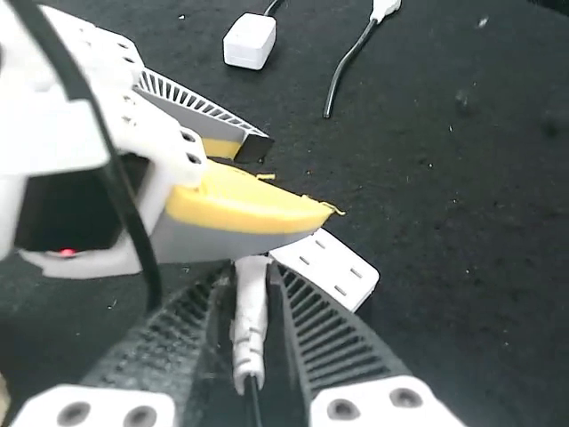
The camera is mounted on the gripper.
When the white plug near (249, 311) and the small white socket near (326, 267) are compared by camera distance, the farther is the small white socket.
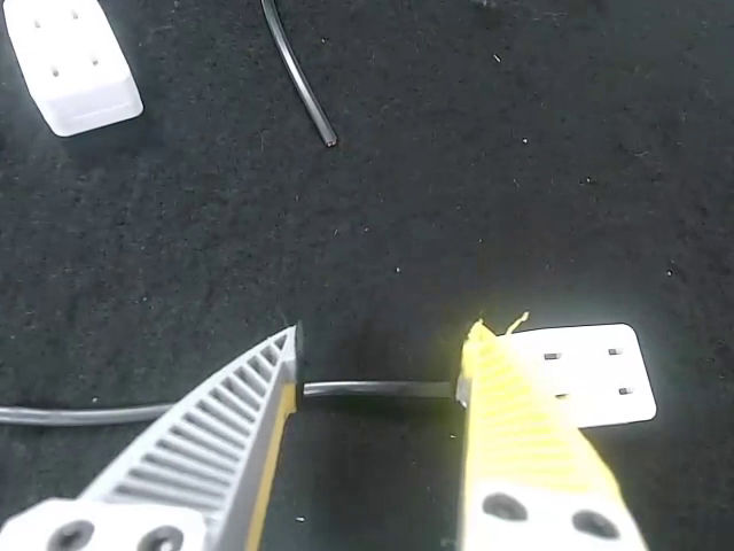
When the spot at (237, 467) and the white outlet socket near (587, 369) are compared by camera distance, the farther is the white outlet socket near (587, 369).
